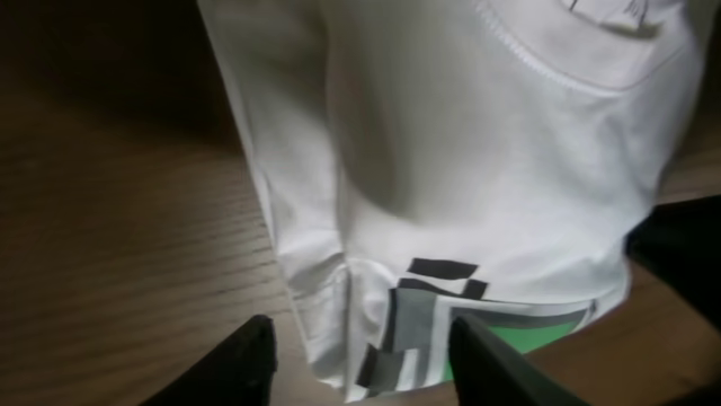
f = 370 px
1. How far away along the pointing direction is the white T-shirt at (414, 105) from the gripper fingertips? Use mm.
about 56 mm
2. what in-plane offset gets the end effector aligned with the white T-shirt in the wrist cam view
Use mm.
right: 18 mm / up: 47 mm
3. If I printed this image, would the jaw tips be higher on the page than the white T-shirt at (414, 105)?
no
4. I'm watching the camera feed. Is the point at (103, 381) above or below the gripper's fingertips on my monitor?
below
